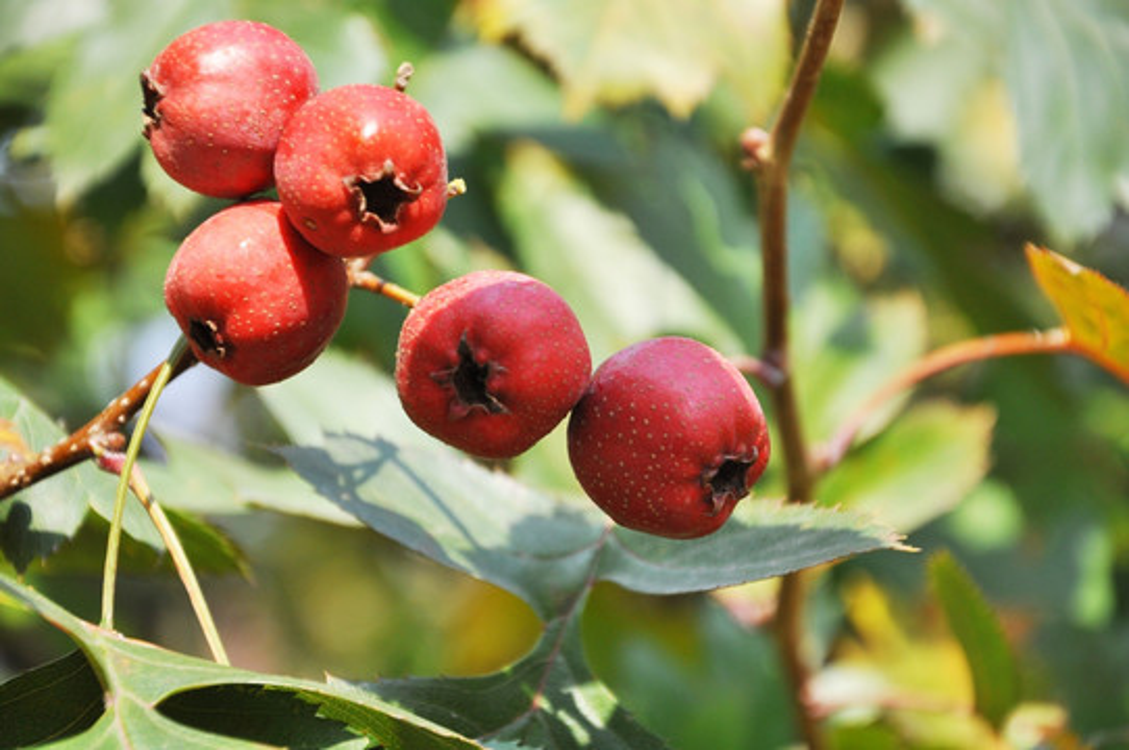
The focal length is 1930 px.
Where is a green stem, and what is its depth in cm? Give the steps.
Pixel: (126, 482)
Edge pixels: (103, 626), (182, 336)
Size in pixels = √((182 − 103)² + (626 − 336)²) = 301 px
Real size ≈ 2.9 cm
Distance from the camera = focal length × real size / size in pixels = 1930 × 2.9 / 301 = 18.6 cm
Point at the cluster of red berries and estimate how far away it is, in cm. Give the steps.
Pixel: (461, 328)
Edge pixels: (142, 84), (730, 503)
Size in pixels = √((730 − 142)² + (503 − 84)²) = 722 px
Real size ≈ 7.0 cm
Distance from the camera = focal length × real size / size in pixels = 1930 × 7.0 / 722 = 18.7 cm
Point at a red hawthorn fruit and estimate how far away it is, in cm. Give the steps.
Pixel: (667, 438)
Edge pixels: (630, 346), (709, 532)
Size in pixels = √((709 − 630)² + (532 − 346)²) = 202 px
Real size ≈ 2.0 cm
Distance from the camera = focal length × real size / size in pixels = 1930 × 2.0 / 202 = 19.1 cm
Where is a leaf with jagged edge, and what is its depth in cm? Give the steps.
Pixel: (561, 528)
Edge pixels: (282, 453), (894, 544)
Size in pixels = √((894 − 282)² + (544 − 453)²) = 619 px
Real size ≈ 7.2 cm
Distance from the camera = focal length × real size / size in pixels = 1930 × 7.2 / 619 = 22.4 cm
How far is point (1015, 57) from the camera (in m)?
0.286
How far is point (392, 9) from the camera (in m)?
0.306
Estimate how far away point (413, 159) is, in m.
0.185
